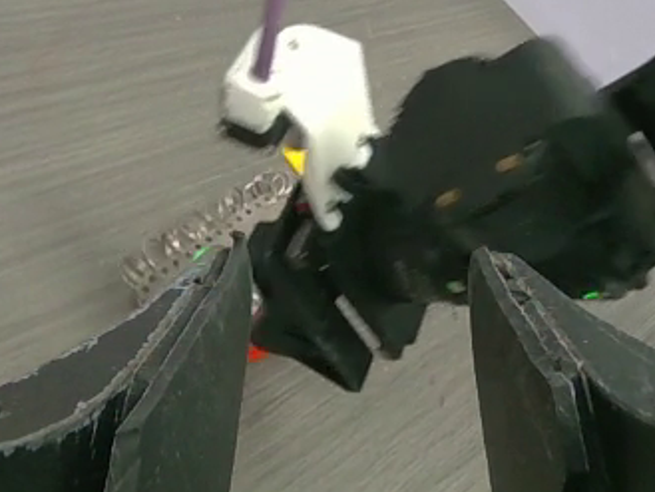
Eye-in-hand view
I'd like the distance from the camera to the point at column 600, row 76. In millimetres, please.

Roughly 861 millimetres.

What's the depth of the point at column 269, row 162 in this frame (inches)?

Roughly 22.7 inches.

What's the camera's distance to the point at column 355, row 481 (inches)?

Roughly 18.1 inches.

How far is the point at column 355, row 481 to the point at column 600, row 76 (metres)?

Roughly 0.596 metres.

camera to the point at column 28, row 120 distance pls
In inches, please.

Roughly 20.1 inches.

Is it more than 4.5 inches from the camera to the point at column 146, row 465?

No.

